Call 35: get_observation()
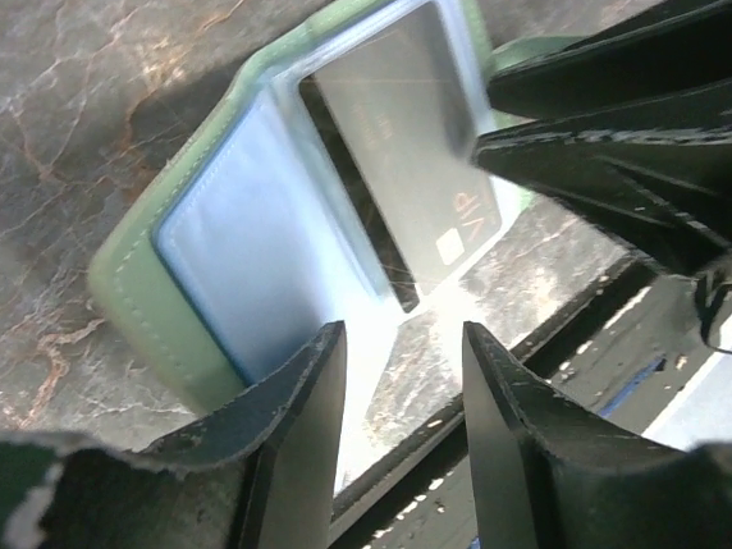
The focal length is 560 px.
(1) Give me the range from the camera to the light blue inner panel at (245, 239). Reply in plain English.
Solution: Depth: 0.137 meters.
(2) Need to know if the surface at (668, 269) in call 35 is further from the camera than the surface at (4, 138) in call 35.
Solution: Yes
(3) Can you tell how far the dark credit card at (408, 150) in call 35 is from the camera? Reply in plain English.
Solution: Looks like 0.171 meters.
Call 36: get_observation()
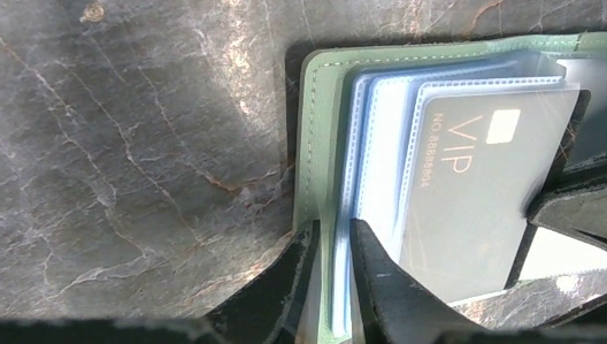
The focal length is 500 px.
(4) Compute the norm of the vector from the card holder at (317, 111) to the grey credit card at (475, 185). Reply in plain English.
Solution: About 0.058 meters.
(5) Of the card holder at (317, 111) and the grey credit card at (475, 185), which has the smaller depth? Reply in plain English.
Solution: The card holder sits closer.
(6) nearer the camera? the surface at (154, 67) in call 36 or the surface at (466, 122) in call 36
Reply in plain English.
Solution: The surface at (154, 67) in call 36 is closer.
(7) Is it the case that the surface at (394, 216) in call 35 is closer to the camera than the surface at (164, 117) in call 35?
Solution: No
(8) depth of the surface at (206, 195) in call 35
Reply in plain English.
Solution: Around 0.129 meters.
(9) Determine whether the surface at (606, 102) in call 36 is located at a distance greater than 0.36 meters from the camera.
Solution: No
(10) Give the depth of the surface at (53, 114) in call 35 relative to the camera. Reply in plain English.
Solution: About 0.127 meters from the camera.
